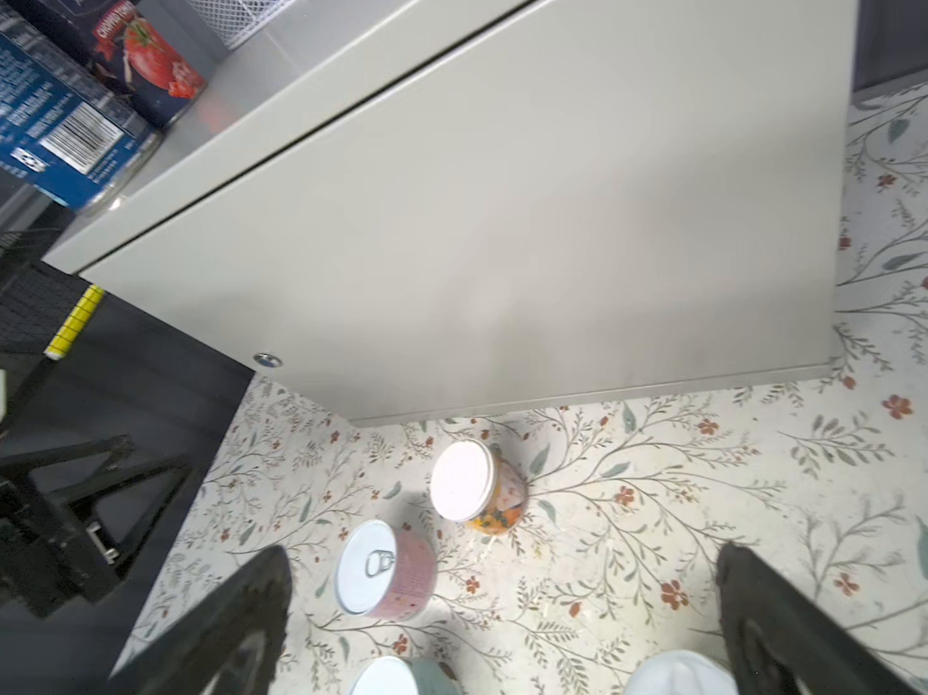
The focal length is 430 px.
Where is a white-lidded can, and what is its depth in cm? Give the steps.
Location: (402, 689)
Edge pixels: (350, 687), (460, 687)
Apparent size = 460 - 350 = 110 px
Physical size ≈ 8.7 cm
Depth = focal length · physical size / apparent size = 430 · 8.7 / 110 = 34.0 cm
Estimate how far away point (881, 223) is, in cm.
38.6
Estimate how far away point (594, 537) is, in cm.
37.3
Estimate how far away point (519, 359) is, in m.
0.38
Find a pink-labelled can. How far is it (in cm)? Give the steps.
Location: (385, 568)
Edge pixels: (340, 557), (433, 591)
Apparent size = √((433 - 340)² + (591 - 557)²) = 99 px
Physical size ≈ 9.4 cm
Depth = focal length · physical size / apparent size = 430 · 9.4 / 99 = 40.8 cm
